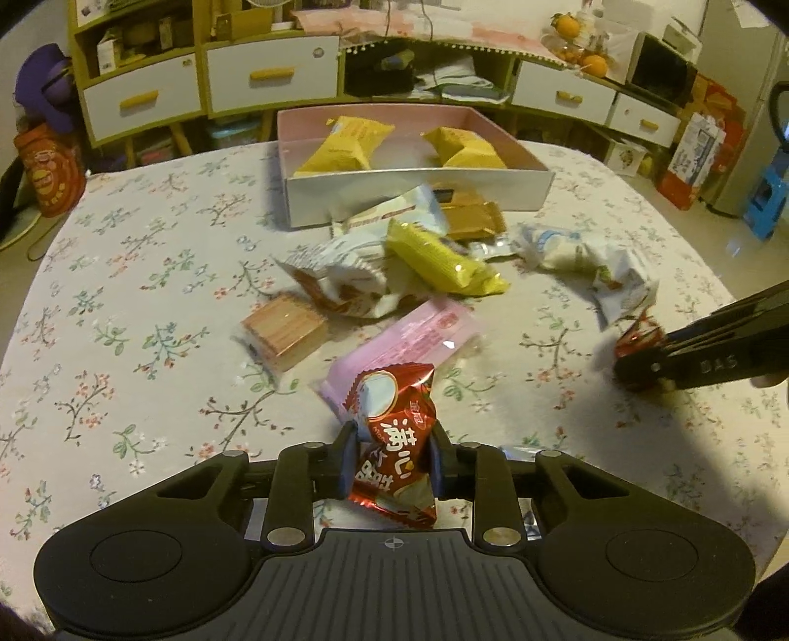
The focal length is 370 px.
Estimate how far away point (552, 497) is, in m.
0.075
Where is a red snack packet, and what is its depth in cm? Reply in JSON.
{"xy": [395, 444], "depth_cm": 12.3}
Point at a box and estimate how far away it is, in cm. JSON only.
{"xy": [419, 178], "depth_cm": 28.1}
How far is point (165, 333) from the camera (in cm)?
21.6
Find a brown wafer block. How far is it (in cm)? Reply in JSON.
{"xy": [284, 331], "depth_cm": 20.1}
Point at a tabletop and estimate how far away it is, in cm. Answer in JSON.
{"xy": [148, 296], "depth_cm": 23.3}
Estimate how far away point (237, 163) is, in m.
0.359
